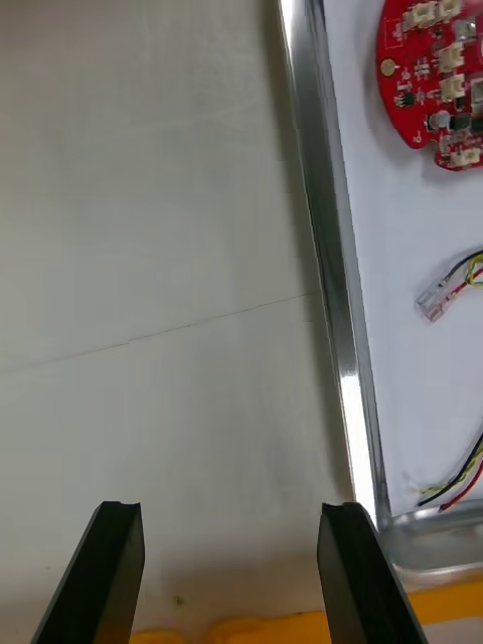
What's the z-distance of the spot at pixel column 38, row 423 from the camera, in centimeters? 22.9
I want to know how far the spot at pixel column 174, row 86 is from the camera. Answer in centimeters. 17.6
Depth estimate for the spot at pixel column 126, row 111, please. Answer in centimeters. 17.9
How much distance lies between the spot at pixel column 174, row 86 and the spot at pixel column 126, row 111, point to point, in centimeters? 2.5
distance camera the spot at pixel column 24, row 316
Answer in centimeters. 20.9
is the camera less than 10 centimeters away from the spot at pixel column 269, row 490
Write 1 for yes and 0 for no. 0
